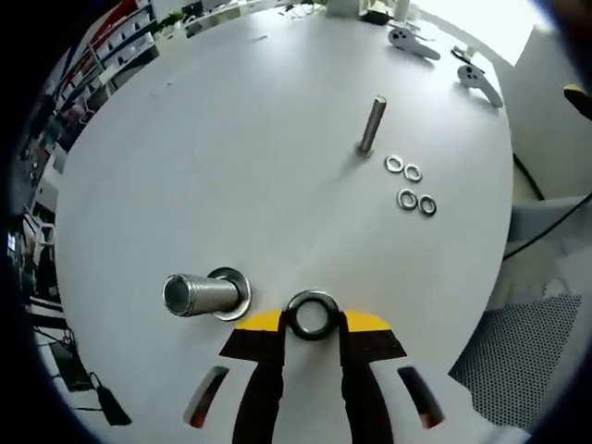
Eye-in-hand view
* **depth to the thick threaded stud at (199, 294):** 7.3 cm
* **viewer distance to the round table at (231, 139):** 17.2 cm
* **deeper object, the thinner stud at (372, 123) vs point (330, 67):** point (330, 67)
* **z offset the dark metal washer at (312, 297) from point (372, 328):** 4.3 cm
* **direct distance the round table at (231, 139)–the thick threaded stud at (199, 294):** 15.6 cm
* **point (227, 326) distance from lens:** 11.9 cm
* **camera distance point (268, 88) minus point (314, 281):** 7.1 cm
